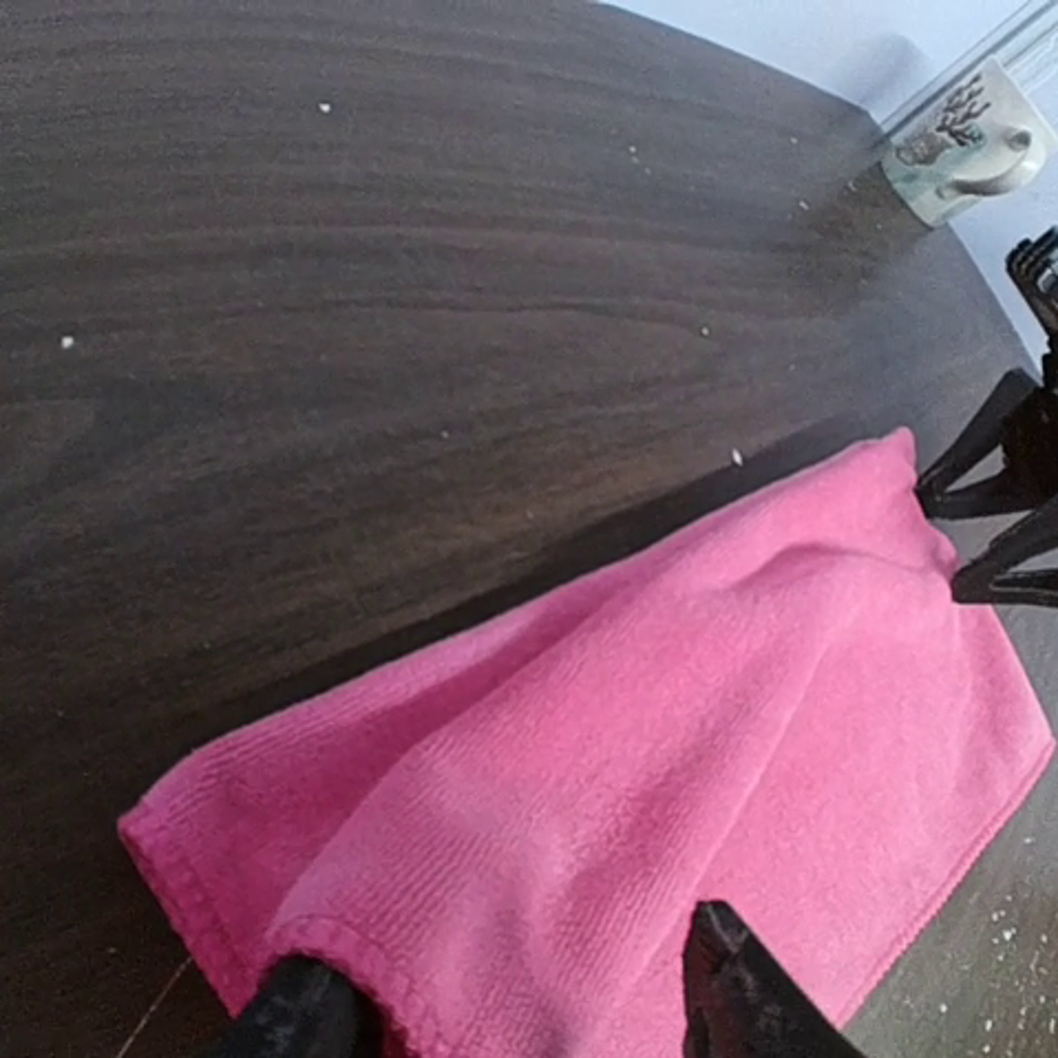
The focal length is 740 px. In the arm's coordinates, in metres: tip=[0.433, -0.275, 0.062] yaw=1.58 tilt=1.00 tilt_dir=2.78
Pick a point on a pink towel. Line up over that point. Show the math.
Pink towel: at (758, 716)
Spot straight below the gripper: (490, 934)
Gap right in the picture ≈ 0.074 m
Gap up in the picture ≈ 0.046 m
Picture right, in the arm's axes = (cos(yaw), sin(yaw)) = (cos(1.58), sin(1.58)) = (-0.009, 1.000)
Picture up, in the arm's axes = (-sin(yaw), cos(yaw)) = (-1.000, -0.009)
Move = gap right · picture right + gap up · picture up = 0.074 · (-0.009, 1.000) + 0.046 · (-1.000, -0.009) = (-0.047, 0.074) m
New position = tip + move = (0.433, -0.275) + (-0.047, 0.074) = (0.386, -0.201) m
Length of the move = √((-0.047)² + 0.074²) = 0.088 m
Lined up before the move (within 0.02 m)? 0.088 ≥ 0.02, so no
